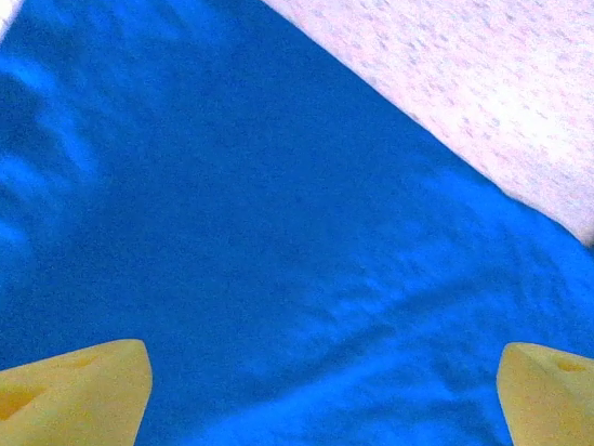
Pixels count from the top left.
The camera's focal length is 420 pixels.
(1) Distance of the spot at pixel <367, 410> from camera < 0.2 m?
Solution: No.
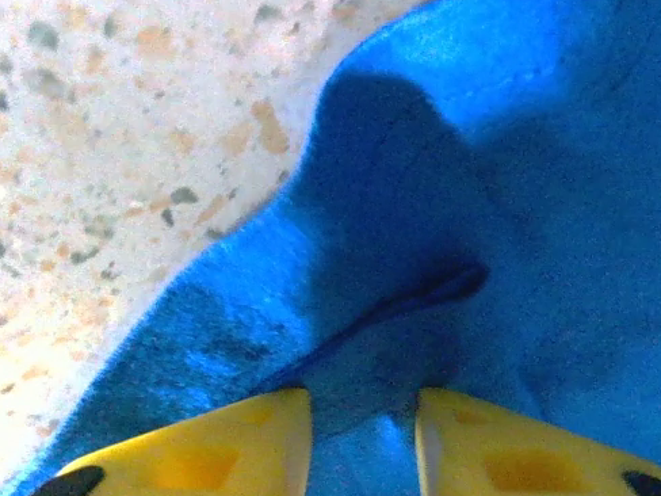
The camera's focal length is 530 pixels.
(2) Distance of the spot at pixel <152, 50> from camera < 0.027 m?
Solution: No.
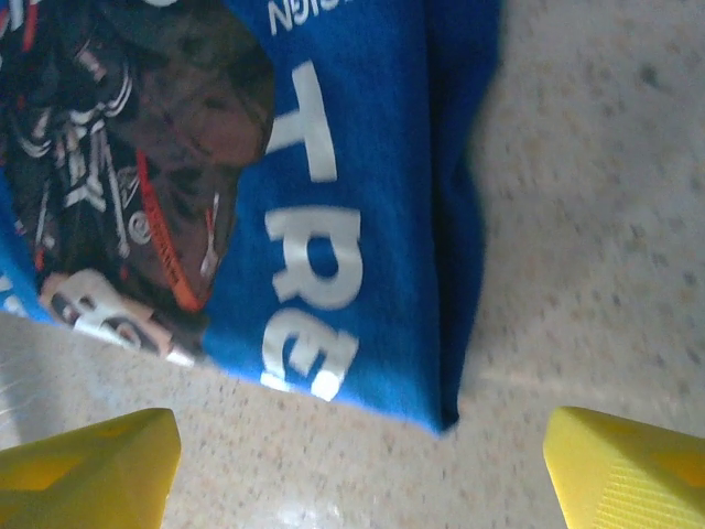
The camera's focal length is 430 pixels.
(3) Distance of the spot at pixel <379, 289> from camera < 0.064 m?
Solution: No.
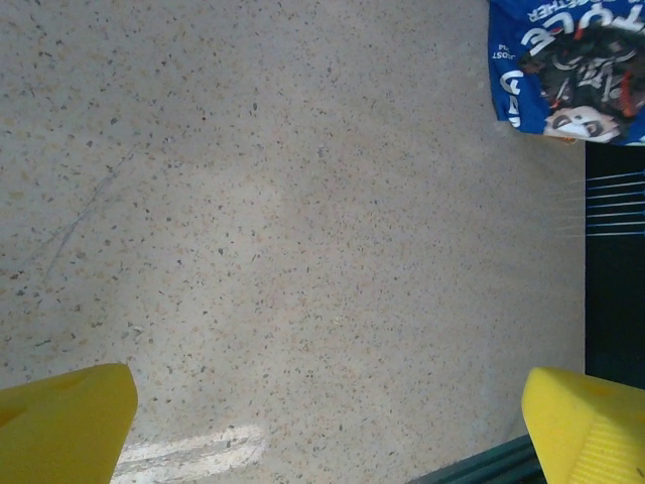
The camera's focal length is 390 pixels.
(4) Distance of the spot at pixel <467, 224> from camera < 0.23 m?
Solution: No.
